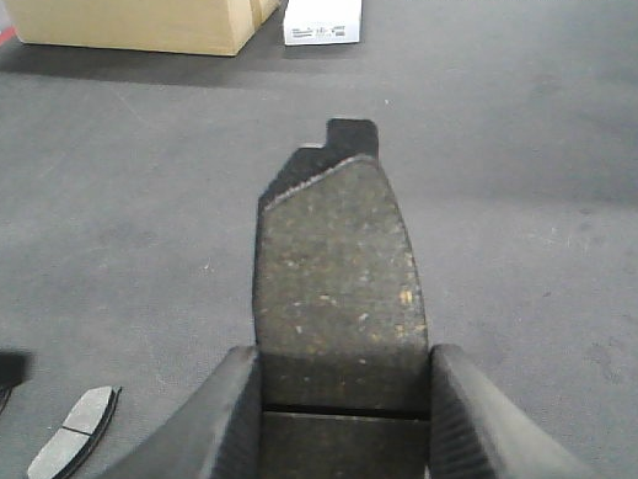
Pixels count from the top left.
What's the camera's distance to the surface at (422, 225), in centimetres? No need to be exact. 72
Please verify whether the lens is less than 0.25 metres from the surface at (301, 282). Yes
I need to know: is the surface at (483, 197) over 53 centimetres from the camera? Yes
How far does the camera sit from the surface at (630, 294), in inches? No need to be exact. 24
